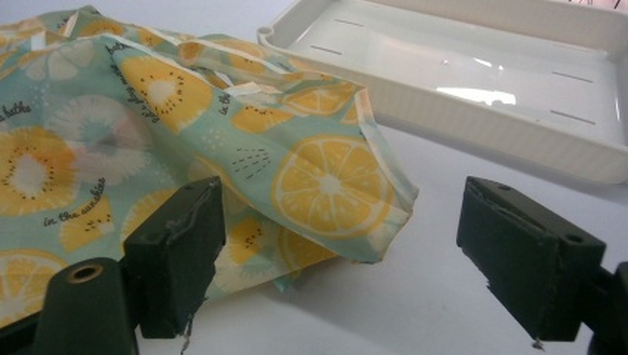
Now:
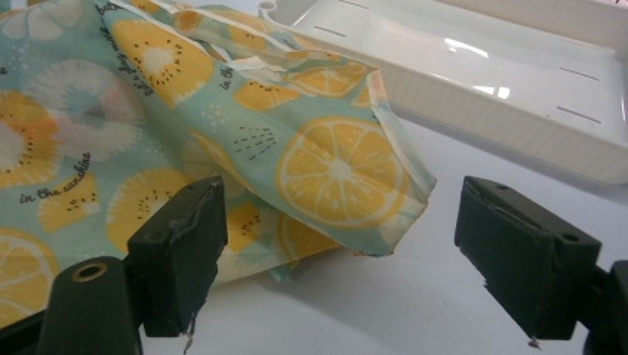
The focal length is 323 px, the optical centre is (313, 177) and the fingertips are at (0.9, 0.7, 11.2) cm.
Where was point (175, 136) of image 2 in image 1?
[180, 159]
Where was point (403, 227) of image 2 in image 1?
[389, 234]
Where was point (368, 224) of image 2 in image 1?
[356, 233]
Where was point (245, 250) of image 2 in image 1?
[248, 262]
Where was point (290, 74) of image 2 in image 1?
[285, 95]
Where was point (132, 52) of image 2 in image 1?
[139, 86]
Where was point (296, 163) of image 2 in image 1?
[290, 179]
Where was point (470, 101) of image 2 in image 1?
[461, 110]
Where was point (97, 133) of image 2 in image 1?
[110, 160]
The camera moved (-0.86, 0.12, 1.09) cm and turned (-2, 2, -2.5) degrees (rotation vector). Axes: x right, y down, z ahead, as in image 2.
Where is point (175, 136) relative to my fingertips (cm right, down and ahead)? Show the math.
Same point in image 1: (180, 159)
Lens distortion: small
With the camera's turn undone = (180, 159) rotated by (2, -2, 2.5) degrees = (167, 141)
Shift in x = 167 - 175 = -8 px, too small to triangulate
Depth by eye ≈ 15.6 cm
Right of the camera = (x - centre x) × depth / focal length = (175 - 313) × 15.6 / 323 = -6.7 cm
Down from the camera = (y - centre y) × depth / focal length = (136 - 177) × 15.6 / 323 = -2.0 cm
Offset = (right, down, depth) - fingertips = (-6.7, -2.0, 15.6) - (0.9, 0.7, 11.2) = (-7.6, -2.7, 4.4) cm
Between the fingers? no
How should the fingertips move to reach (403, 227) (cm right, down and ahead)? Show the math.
Same point in image 1: (389, 234)
Lens distortion: small
With the camera's turn undone = (389, 234) rotated by (2, -2, 2.5) degrees = (375, 225)
Shift in x = 375 - 403 = -28 px
Pixels from centre = 375 - 313 = 62 px
Depth = (focal length × move right - pixels from centre × move ahead) / shift = (323 × (-0.86) - 62 × 1.09) / (-28) = (-277.78 - 67.58) / (-28) = -345.36 / (-28) = 12.3 cm
Right of the camera = (x - centre x) × depth / focal length = (403 - 313) × 12.3 / 323 = 3.4 cm
Down from the camera = (y - centre y) × depth / focal length = (227 - 177) × 12.3 / 323 = 1.9 cm
Offset = (right, down, depth) - fingertips = (3.4, 1.9, 12.3) - (0.9, 0.7, 11.2) = (2.5, 1.2, 1.1) cm
Between the fingers? maybe
